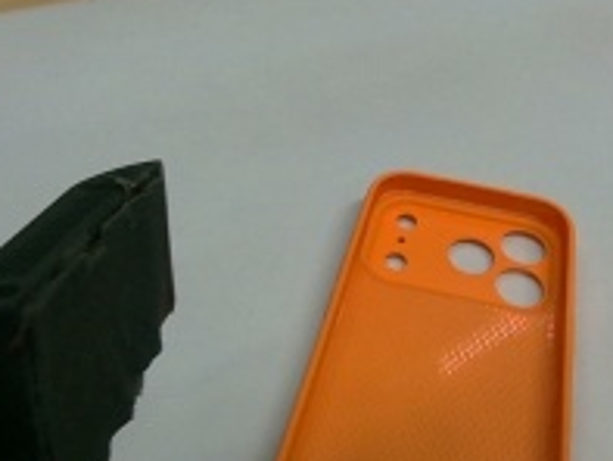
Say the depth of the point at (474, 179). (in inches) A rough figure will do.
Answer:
11
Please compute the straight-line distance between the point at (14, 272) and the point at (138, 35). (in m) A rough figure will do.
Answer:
0.29
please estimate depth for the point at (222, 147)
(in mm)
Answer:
280
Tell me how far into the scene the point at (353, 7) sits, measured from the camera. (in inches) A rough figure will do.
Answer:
14
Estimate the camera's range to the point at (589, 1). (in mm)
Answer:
382
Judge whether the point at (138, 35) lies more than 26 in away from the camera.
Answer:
no
